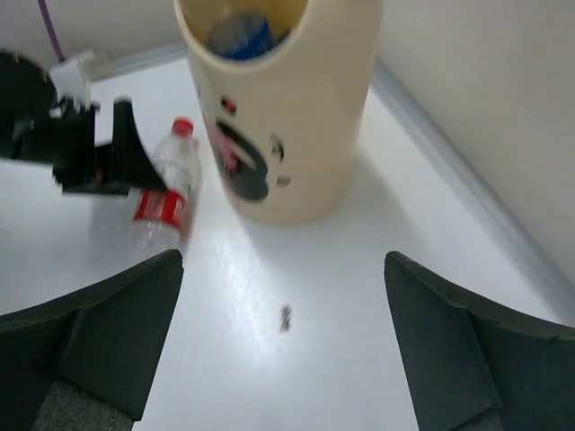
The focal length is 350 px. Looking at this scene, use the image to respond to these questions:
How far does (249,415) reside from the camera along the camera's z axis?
0.386 m

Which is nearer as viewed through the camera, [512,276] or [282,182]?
[282,182]

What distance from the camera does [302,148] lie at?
35.8cm

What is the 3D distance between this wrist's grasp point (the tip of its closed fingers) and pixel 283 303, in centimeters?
31.5

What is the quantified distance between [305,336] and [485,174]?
0.362 meters

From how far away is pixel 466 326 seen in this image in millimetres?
77

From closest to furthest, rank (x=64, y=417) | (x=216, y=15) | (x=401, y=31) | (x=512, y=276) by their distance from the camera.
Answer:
(x=64, y=417), (x=216, y=15), (x=512, y=276), (x=401, y=31)

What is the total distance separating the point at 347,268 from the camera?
47.2cm

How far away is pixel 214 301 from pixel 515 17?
1.630ft

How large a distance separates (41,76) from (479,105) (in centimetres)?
52.3

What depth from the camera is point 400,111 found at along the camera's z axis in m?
0.619

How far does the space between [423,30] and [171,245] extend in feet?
1.643

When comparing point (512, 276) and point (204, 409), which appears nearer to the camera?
point (204, 409)

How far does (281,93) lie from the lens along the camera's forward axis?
0.297 metres

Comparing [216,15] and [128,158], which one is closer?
[216,15]

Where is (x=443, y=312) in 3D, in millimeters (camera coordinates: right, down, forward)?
(38, 26, 90)

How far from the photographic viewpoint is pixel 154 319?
12.1cm

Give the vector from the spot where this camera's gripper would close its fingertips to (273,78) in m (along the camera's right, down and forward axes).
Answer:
(-0.012, -0.128, 0.135)

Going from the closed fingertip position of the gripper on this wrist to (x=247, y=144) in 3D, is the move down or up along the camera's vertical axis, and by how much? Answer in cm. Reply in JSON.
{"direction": "up", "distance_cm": 8.9}

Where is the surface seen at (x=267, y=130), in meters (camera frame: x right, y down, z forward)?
(-0.026, -0.077, 0.330)

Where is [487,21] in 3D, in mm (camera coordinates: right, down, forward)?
(242, -242, 439)

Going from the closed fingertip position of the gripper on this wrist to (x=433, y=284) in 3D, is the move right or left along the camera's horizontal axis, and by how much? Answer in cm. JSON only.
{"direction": "right", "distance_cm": 4.6}

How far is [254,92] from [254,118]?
0.030m

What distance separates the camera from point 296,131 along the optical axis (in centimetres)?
33.5

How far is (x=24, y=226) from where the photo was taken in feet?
1.649

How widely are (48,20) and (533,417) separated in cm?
83.3

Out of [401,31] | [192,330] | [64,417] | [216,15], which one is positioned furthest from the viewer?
[401,31]
